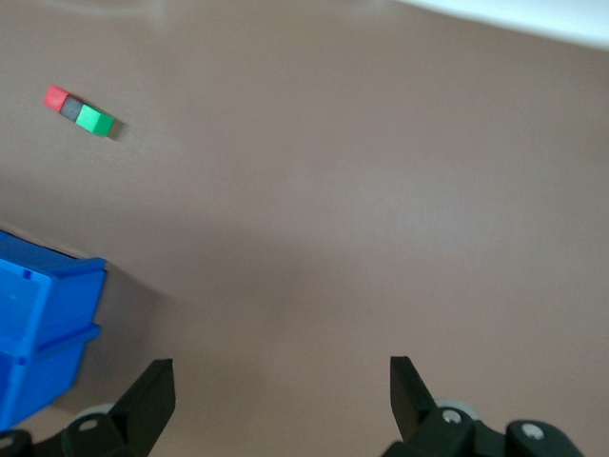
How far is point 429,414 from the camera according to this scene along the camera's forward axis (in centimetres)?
10.9

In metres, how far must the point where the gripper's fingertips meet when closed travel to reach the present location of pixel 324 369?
0.466

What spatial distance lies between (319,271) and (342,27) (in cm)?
39.3

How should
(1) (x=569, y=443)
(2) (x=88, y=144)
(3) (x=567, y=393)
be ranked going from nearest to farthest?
1. (1) (x=569, y=443)
2. (3) (x=567, y=393)
3. (2) (x=88, y=144)

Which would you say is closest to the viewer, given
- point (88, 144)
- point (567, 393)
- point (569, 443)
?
point (569, 443)

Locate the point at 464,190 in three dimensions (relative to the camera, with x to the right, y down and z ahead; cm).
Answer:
(24.3, -6.0, 56.4)

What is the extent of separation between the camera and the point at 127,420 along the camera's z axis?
0.370 ft

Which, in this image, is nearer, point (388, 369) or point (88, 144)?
point (388, 369)

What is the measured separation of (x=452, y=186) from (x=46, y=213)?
2.301ft

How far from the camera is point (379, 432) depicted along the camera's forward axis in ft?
1.924

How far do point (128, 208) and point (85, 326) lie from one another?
0.215m

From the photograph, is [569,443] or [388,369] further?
[388,369]

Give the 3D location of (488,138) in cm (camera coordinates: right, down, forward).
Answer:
(27.7, -13.9, 55.8)

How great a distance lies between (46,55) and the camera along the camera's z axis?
0.653 metres

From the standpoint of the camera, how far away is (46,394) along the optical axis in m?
0.579

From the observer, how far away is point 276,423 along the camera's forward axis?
0.608 m

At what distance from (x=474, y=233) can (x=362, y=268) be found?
17.9 centimetres

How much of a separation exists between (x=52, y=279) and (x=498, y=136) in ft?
2.209

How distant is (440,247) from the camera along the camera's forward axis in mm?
570

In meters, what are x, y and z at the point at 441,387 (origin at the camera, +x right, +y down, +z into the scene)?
(0.210, 0.246, 0.573)

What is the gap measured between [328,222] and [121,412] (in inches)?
19.38

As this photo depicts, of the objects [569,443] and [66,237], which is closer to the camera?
[569,443]

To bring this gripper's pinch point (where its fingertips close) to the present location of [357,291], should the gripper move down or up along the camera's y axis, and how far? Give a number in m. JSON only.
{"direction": "down", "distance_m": 0.039}

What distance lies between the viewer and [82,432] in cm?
9.9

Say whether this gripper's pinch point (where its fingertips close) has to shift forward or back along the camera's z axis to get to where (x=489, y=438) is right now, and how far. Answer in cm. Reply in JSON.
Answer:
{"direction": "back", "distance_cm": 6.2}

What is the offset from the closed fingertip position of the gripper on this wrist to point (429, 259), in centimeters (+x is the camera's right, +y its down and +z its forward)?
(20.2, -1.4, 40.8)

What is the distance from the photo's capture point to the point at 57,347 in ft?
1.838
